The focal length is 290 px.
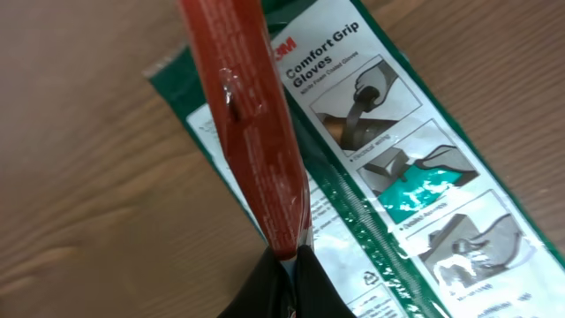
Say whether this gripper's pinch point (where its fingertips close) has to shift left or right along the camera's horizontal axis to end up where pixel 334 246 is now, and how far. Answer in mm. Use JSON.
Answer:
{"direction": "right", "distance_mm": 31}

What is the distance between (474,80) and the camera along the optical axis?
159mm

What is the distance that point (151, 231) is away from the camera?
0.222m

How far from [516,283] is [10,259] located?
396mm

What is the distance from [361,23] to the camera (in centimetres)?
16.8

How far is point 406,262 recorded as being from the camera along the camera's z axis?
0.530 feet

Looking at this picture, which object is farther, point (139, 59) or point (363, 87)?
point (139, 59)

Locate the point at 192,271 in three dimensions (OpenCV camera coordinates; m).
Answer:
(-0.070, 0.085, 0.215)

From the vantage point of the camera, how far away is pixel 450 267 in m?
0.154

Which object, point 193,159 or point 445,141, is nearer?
point 445,141

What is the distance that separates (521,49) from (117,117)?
0.270 meters

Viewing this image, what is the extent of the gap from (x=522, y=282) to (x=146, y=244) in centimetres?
24.3

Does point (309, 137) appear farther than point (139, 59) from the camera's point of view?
No

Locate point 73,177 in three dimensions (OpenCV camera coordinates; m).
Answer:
(-0.179, 0.016, 0.241)

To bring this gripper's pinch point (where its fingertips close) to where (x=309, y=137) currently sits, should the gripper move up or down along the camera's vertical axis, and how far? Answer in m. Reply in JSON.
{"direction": "up", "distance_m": 0.047}

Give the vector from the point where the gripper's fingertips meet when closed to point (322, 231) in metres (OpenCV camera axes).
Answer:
(0.024, 0.010, 0.078)

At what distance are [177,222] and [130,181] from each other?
0.052 metres

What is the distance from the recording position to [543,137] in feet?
0.497

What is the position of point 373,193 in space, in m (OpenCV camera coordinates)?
(0.051, 0.020, 0.164)

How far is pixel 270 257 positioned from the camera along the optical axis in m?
0.083

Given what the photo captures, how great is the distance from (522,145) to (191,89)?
20.7 cm

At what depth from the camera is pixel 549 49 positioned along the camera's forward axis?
14.9cm

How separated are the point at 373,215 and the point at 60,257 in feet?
0.882

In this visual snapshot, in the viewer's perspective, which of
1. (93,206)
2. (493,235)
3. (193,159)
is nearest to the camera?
(493,235)

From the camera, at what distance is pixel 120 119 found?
0.225 metres

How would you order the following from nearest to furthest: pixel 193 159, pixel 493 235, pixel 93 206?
pixel 493 235
pixel 193 159
pixel 93 206

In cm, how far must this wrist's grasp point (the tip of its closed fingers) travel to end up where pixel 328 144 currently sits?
9.0
